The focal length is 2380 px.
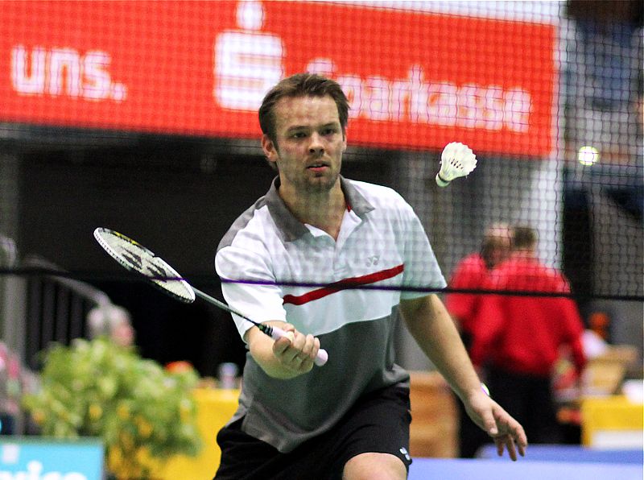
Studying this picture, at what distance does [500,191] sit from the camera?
10672 millimetres

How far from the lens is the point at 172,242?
25.8ft

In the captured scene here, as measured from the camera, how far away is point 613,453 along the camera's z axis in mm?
12078

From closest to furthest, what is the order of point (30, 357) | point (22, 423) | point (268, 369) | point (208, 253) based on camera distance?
1. point (268, 369)
2. point (208, 253)
3. point (22, 423)
4. point (30, 357)

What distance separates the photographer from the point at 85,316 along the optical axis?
17.5 m

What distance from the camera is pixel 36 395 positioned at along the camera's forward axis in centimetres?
1266

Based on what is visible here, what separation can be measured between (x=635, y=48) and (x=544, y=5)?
605mm

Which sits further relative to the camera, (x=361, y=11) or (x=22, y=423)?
(x=22, y=423)

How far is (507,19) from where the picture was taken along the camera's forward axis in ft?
32.4

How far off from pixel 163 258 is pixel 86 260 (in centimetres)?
63

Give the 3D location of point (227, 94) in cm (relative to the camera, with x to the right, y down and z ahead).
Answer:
(-44, -67, 1095)

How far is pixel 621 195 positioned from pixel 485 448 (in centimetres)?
518

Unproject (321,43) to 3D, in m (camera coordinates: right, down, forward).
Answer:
(0.00, -0.86, 10.37)

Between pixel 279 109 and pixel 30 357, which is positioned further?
pixel 30 357

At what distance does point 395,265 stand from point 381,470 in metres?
1.00

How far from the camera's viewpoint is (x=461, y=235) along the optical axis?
9.72 meters

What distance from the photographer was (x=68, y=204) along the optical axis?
827cm

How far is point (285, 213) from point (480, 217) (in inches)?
111

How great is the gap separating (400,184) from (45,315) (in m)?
8.15

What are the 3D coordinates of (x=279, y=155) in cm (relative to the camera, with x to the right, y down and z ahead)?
(-13, -25, 709)

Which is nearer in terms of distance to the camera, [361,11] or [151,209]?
[151,209]

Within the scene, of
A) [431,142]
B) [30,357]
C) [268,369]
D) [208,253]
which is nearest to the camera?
[268,369]

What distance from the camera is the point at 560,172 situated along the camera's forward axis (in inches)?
368
